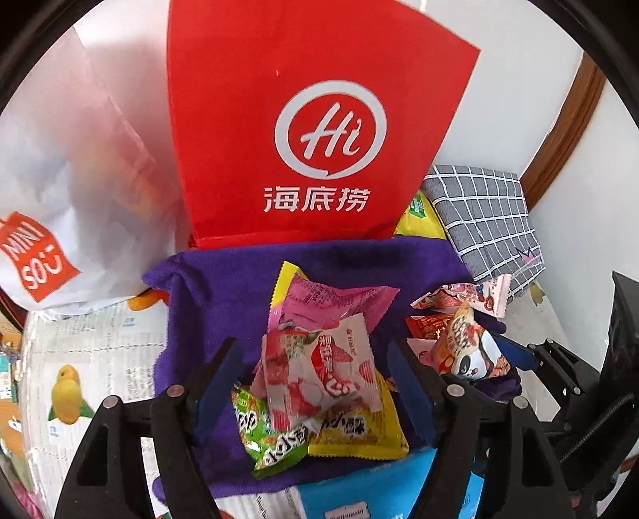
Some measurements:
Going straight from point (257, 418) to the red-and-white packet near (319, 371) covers 5.0 centimetres.
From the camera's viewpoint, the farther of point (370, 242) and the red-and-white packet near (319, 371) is point (370, 242).
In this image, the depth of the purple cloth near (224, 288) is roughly 22.9 centimetres.
